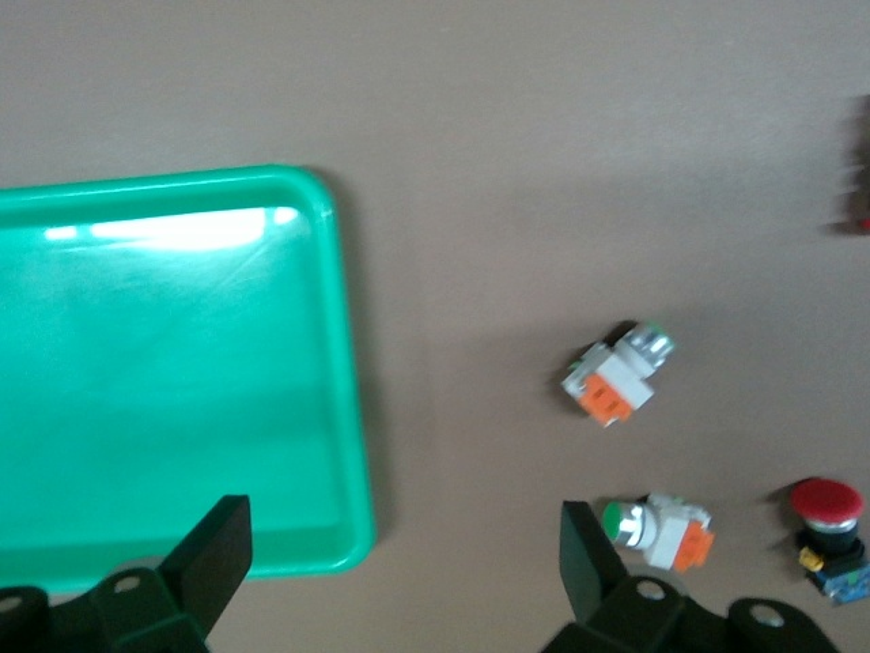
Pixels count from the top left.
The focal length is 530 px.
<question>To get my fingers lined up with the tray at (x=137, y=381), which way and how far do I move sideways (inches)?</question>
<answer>Left 7.1 in.</answer>
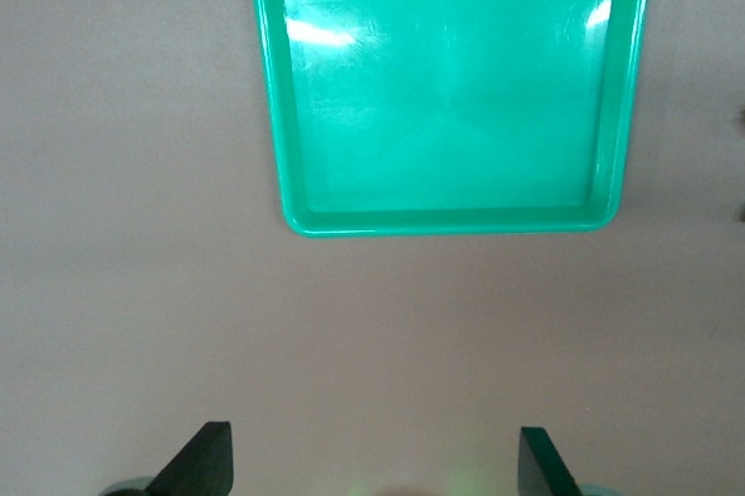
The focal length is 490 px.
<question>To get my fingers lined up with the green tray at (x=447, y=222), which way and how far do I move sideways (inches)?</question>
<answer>Right 2.0 in.</answer>
